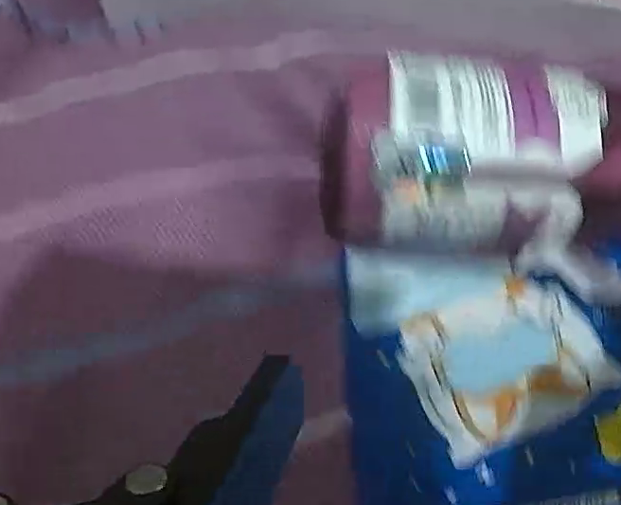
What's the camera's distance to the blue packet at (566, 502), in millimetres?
126 millimeters.
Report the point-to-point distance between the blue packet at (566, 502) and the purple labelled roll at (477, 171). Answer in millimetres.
92 millimeters.
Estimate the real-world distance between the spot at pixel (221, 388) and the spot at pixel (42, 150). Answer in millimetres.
95 millimeters.
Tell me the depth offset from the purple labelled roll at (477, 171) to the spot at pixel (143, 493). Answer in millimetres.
-73 millimeters.
